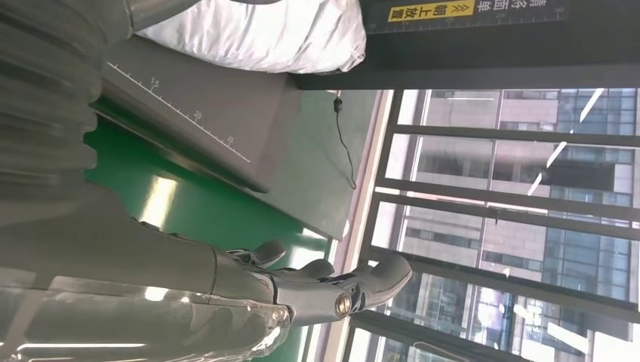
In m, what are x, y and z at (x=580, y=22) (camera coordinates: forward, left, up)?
(0.279, -0.227, 0.142)

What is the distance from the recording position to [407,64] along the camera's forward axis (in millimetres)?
340

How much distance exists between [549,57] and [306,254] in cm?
50.5

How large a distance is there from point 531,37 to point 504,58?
27 millimetres

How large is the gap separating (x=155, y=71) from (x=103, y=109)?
0.05 metres

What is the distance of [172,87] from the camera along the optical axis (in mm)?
266

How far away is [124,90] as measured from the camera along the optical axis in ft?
0.77

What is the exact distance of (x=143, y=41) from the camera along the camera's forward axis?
0.24 meters

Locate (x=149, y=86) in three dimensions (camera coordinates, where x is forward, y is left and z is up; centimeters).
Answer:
(24.8, 13.1, 7.6)

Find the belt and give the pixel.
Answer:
(196, 210)

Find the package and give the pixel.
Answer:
[264,35]

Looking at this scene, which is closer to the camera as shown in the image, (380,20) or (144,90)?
(144,90)

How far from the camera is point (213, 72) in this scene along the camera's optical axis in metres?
0.30

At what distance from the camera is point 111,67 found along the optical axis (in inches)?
8.75

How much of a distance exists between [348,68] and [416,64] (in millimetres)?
74

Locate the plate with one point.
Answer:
(219, 120)

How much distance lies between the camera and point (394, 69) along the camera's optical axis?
1.137ft

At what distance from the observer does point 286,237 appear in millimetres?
581
